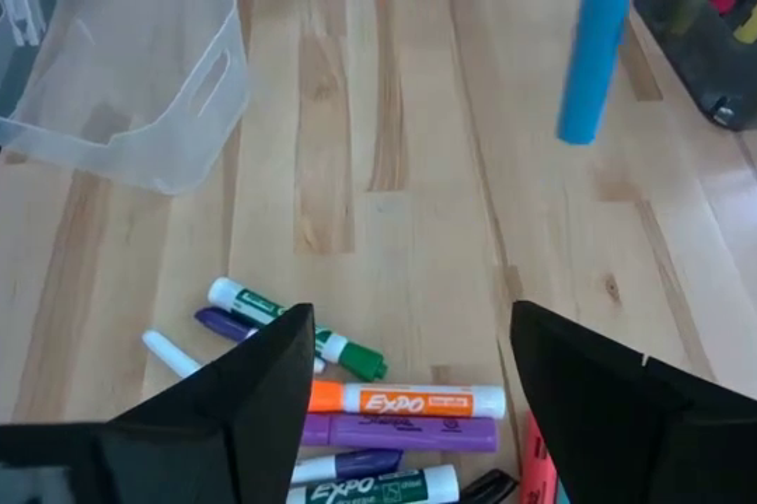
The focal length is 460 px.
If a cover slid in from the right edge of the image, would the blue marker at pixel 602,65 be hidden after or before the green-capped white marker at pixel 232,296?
before
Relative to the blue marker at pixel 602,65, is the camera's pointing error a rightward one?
no
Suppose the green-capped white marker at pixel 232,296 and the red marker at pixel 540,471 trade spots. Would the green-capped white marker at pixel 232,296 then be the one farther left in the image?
no
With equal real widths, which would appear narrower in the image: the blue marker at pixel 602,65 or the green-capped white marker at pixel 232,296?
the green-capped white marker
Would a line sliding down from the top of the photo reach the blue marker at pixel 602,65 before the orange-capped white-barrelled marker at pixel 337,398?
yes
